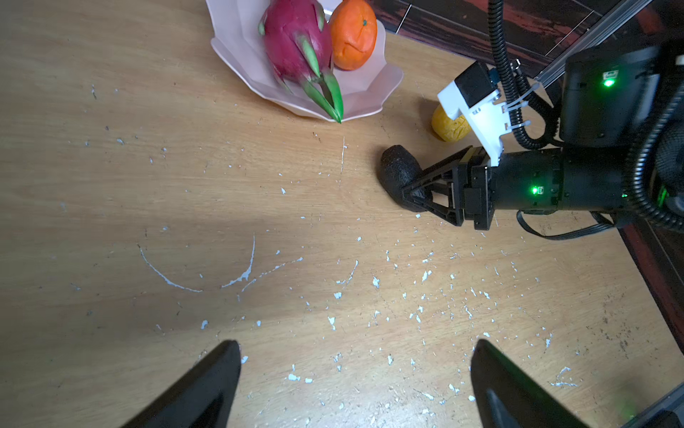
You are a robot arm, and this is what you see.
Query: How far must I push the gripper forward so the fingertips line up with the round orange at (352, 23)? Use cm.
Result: Approx. 30.0 cm.
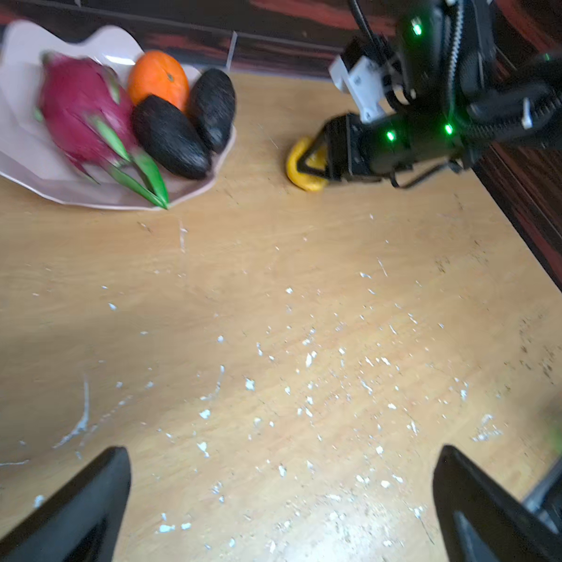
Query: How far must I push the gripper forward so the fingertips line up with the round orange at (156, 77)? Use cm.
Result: Approx. 31.3 cm.
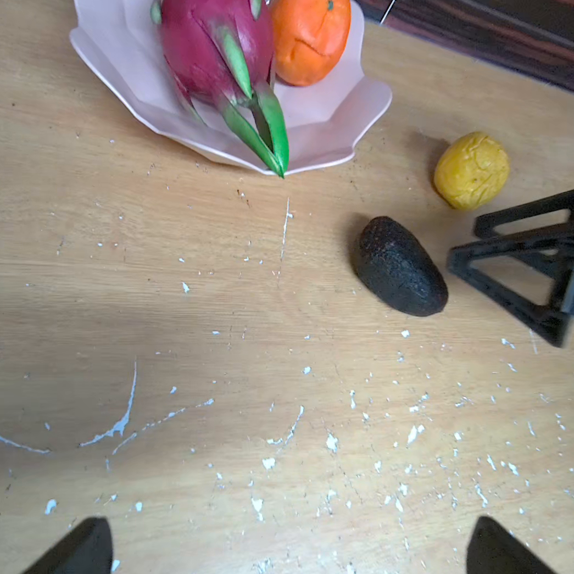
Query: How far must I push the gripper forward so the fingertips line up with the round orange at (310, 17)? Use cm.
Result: Approx. 27.2 cm.
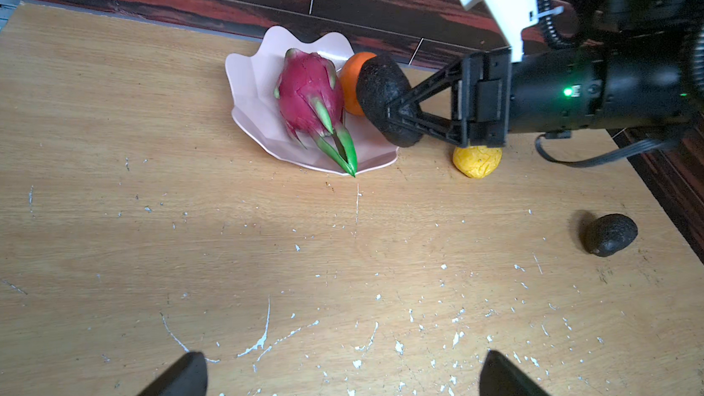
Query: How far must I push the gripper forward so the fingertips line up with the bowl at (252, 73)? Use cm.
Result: Approx. 33.5 cm.
